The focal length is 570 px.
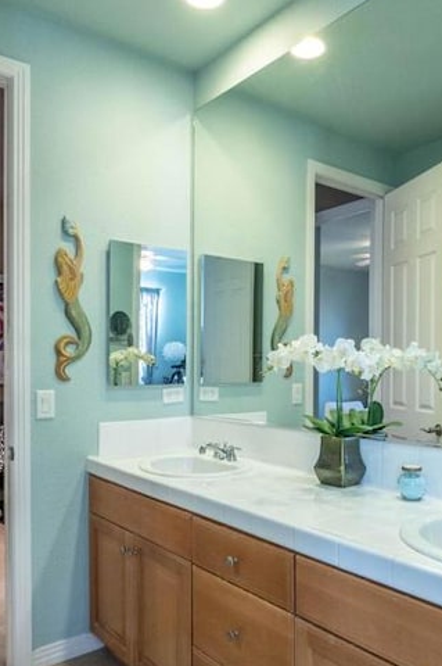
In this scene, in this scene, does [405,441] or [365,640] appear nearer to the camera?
[365,640]

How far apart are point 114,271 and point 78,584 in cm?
133

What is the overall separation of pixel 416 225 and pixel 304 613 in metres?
1.20

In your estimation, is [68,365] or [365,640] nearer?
[365,640]

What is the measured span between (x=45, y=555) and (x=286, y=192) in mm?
1771

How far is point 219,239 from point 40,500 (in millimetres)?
1363

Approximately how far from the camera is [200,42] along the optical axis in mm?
2508

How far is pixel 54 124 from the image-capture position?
237 cm

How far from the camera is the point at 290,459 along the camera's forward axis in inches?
86.5

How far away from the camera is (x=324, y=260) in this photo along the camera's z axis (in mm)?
2170

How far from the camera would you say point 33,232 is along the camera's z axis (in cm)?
229

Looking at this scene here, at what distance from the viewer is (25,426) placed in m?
2.24

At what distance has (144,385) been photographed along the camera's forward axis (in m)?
2.57

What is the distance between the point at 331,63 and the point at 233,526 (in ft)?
5.46

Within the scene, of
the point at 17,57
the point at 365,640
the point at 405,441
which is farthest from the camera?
the point at 17,57

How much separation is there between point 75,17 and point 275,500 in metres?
2.01

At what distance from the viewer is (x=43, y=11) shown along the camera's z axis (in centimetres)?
233

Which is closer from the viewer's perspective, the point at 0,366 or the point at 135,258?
the point at 135,258

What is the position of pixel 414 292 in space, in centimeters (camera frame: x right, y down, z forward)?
(63, -13, 181)

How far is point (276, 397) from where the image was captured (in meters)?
2.32

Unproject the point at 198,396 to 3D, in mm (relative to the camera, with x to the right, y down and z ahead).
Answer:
(-101, 308, 2703)

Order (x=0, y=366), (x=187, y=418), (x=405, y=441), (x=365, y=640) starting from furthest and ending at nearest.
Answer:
(x=0, y=366)
(x=187, y=418)
(x=405, y=441)
(x=365, y=640)

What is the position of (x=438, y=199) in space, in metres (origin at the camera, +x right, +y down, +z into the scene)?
(0.67, -0.41, 1.75)
